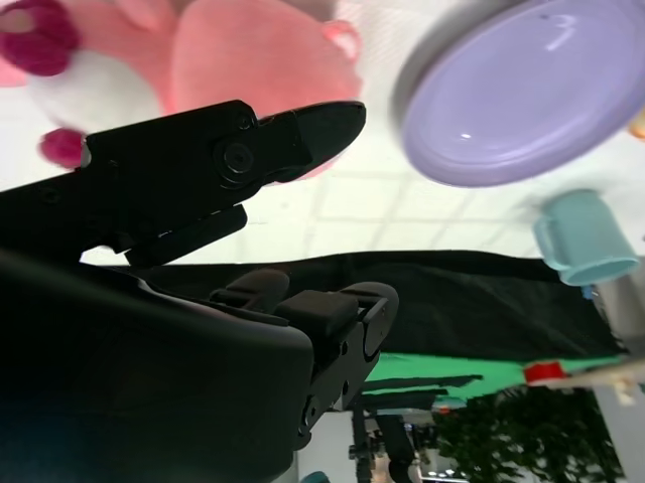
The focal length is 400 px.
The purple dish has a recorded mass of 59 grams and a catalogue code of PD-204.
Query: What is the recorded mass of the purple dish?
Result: The recorded mass of the purple dish is 59 grams.
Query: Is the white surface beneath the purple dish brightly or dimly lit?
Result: The white surface is brightly lit.
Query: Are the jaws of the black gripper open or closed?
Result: The jaws of the black gripper are open.
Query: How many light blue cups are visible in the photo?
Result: There is one light blue cup visible.
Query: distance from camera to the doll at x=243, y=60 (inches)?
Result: about 8.2 in
